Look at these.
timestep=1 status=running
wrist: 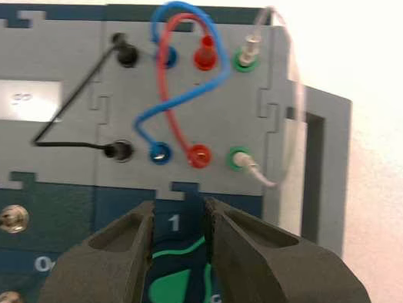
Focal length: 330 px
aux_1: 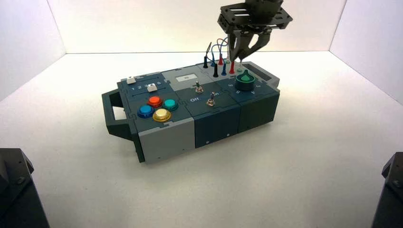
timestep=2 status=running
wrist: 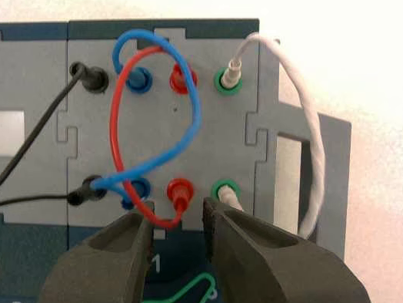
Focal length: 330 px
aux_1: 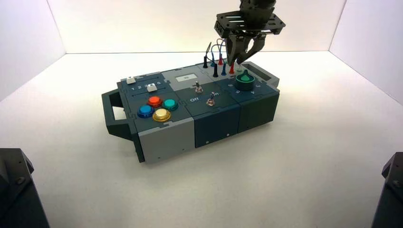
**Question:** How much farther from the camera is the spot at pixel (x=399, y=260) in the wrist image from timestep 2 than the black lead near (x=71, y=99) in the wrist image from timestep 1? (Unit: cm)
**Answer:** 7.5

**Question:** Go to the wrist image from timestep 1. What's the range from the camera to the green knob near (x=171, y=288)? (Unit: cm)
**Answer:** 17.1

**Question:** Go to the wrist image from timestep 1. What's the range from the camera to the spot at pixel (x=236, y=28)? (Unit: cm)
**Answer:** 19.6

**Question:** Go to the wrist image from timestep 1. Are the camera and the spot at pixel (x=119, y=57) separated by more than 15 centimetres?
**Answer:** Yes.

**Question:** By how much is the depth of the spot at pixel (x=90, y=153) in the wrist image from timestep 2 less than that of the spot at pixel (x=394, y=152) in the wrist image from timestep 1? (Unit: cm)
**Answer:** 11.3

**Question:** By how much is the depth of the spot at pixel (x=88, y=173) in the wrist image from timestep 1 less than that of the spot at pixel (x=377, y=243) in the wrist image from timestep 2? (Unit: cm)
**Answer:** 7.3

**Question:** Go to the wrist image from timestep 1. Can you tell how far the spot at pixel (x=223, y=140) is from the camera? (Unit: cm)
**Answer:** 19.5

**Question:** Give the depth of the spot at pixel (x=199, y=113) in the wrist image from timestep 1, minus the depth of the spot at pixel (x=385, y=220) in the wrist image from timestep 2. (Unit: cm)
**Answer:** -6.8

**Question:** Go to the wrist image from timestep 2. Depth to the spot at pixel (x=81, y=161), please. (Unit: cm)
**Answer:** 17.0

